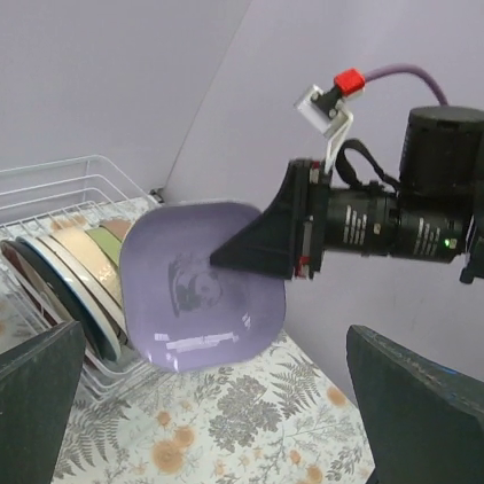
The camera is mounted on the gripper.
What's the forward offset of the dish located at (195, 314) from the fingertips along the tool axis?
6.2 inches
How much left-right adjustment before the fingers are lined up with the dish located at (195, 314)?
0.8 inches left
